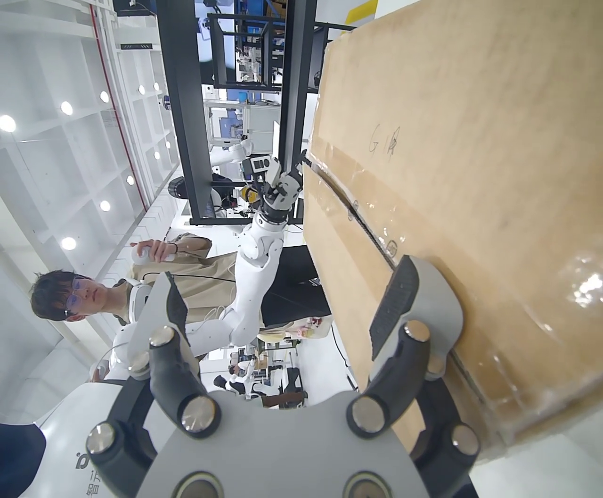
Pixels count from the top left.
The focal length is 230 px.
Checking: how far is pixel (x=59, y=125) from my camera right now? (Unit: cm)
292.6 centimeters

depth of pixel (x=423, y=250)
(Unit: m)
0.104 meters

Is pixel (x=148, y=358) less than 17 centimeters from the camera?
yep

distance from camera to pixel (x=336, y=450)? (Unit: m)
0.049 meters

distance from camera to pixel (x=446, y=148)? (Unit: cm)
8.9 centimeters

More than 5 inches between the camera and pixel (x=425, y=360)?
nope

